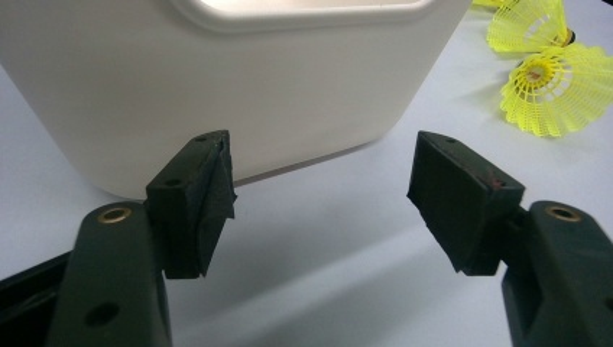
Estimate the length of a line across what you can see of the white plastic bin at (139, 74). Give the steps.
Real span: about 15.2 cm
Opposite edges: (26, 99), (409, 99)
Span in the image = 409 - 26 = 383 px
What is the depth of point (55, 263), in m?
0.07
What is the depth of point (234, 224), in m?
0.14
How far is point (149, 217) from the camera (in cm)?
7.4
